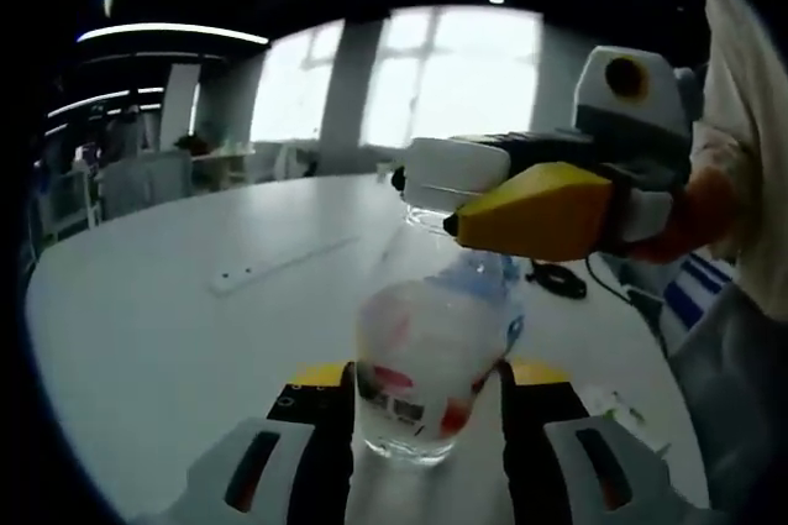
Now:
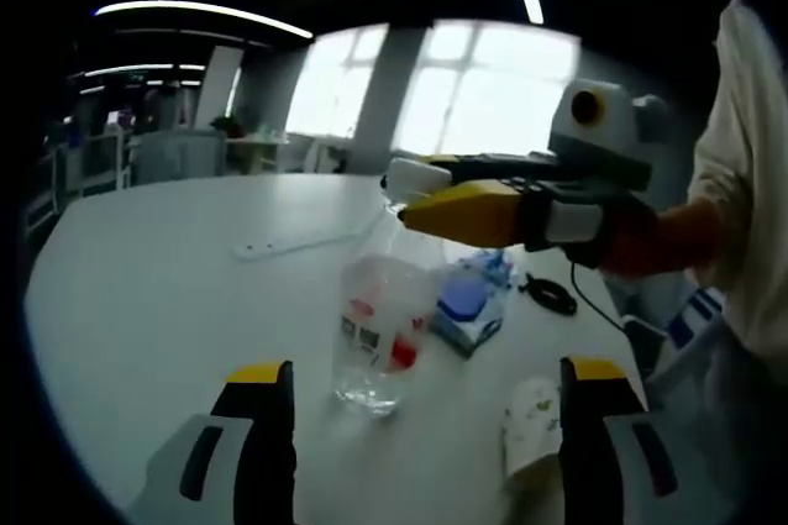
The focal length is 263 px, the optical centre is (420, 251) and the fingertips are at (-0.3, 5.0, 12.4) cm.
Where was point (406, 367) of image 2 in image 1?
[459, 429]
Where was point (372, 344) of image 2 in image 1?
[414, 416]
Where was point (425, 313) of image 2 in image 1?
[485, 367]
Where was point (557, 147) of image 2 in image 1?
[589, 123]
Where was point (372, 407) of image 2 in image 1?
[418, 454]
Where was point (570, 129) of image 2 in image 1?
[607, 102]
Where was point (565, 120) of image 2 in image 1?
[599, 92]
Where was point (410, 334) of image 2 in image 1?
[466, 397]
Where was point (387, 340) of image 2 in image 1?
[435, 409]
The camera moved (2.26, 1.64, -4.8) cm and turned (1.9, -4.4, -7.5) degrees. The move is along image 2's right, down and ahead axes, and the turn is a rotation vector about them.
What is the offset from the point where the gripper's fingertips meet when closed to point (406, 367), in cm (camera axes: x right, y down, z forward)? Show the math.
In image 1: (459, 429)
Lens distortion: too large to triangulate
Depth: about 14.7 cm
Right of the camera: about -0.8 cm
Down from the camera: about 7.0 cm
From the fingertips = (right, down, depth) - fingertips = (-0.8, 7.0, 14.7) - (-0.3, 5.0, 12.4) = (-0.5, 2.0, 2.3) cm
Between the fingers? no
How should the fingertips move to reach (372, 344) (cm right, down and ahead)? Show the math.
In image 1: (414, 416)
Lens distortion: too large to triangulate
Depth: about 13.3 cm
Right of the camera: about -2.6 cm
Down from the camera: about 4.9 cm
From the fingertips = (right, down, depth) - fingertips = (-2.6, 4.9, 13.3) - (-0.3, 5.0, 12.4) = (-2.3, -0.1, 0.9) cm
Between the fingers? maybe
